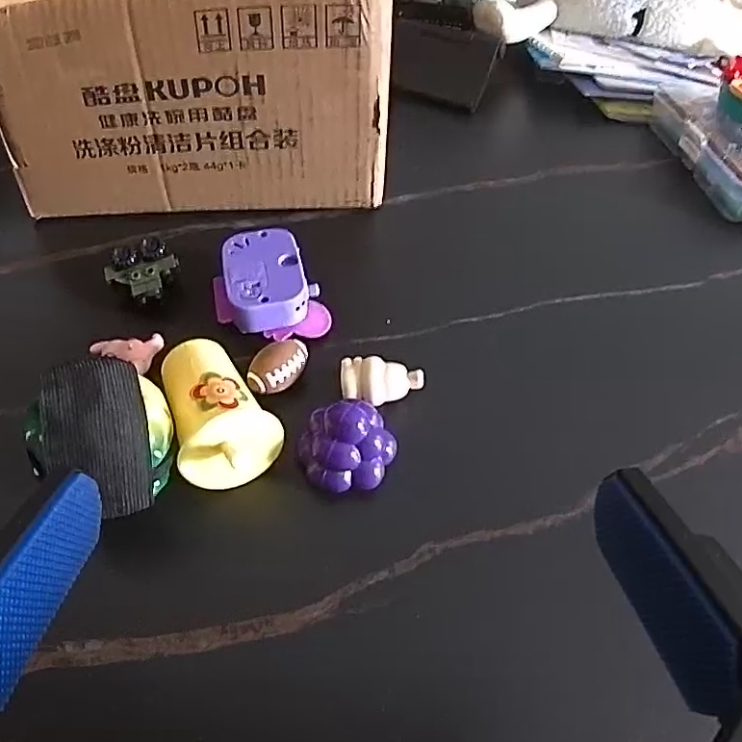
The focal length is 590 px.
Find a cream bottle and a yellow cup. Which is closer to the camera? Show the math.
Cream bottle: at (380, 381), depth ≈ 25.2 cm
Yellow cup: at (221, 427), depth ≈ 21.0 cm
Comparison: 21.0 < 25.2
Closer to the camera: yellow cup
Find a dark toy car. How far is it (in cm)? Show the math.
Location: (141, 270)
Edge pixels: (126, 290), (164, 243)
Size in pixels = √((164 - 126)² + (290 - 243)²) = 60 px
True size ≈ 3.2 cm
Distance = focal length · true size / size in pixels = 590 · 3.2 / 60 = 31.5 cm
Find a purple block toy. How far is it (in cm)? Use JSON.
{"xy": [265, 277], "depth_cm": 28.3}
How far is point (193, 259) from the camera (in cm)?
33.4
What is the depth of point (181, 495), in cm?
23.0
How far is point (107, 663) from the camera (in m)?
0.176
